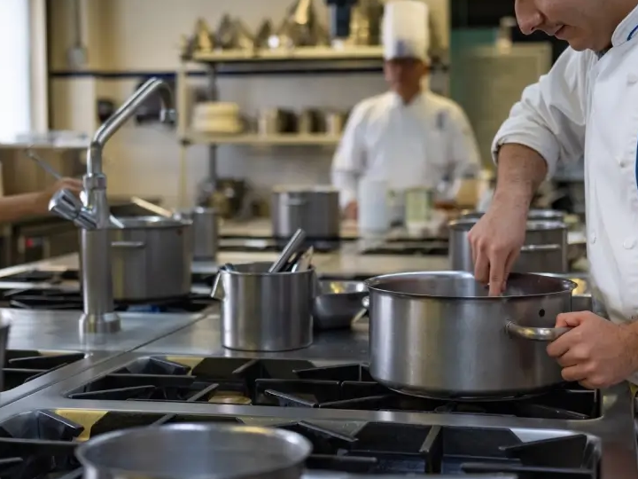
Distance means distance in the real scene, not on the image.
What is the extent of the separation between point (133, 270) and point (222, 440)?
127 cm

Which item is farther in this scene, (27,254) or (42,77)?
(42,77)

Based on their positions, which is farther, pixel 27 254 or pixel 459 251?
pixel 27 254

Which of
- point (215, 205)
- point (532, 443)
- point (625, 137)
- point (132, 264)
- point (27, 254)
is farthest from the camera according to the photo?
point (215, 205)

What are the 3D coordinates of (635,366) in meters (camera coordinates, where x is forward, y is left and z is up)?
(1.28, -0.38, -0.15)

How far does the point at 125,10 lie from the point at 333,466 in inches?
239

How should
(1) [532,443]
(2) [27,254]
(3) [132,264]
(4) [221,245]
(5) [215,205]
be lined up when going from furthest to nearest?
(5) [215,205] → (2) [27,254] → (4) [221,245] → (3) [132,264] → (1) [532,443]

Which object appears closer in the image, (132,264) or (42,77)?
(132,264)

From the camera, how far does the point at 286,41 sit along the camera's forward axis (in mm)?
6010

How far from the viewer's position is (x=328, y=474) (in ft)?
2.81

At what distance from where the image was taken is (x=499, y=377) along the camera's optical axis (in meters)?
1.32

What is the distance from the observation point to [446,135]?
507cm

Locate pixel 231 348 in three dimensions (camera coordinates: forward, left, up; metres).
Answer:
(1.72, 0.14, -0.17)

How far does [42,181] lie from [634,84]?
4.11 meters

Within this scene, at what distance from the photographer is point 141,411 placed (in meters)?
1.28

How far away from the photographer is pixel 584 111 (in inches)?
68.8

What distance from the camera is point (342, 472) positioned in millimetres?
1015

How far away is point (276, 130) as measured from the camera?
6133 millimetres

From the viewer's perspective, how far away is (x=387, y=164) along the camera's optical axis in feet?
16.6

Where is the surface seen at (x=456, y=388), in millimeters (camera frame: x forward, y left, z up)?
(1316, -169, -182)

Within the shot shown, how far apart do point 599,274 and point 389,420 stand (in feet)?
1.44

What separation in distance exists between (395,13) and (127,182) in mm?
2660

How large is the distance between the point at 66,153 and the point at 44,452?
4126 millimetres
